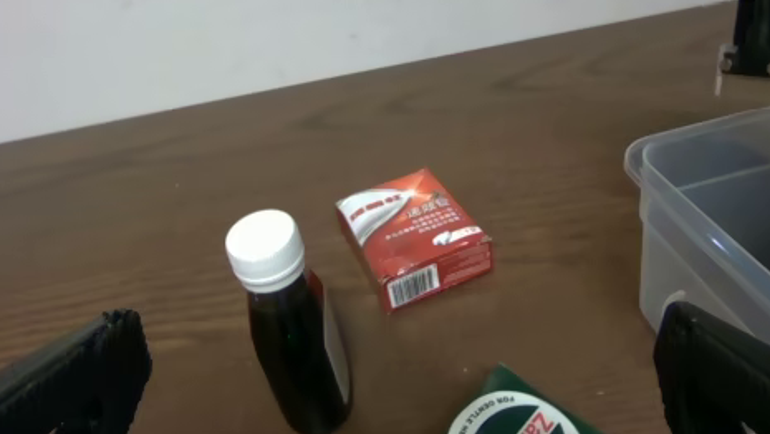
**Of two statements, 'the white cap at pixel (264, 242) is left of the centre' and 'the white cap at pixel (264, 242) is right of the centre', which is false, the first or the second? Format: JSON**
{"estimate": "the second"}

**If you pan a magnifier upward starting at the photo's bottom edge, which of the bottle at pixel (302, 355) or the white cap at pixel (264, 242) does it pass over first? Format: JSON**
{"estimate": "the bottle"}

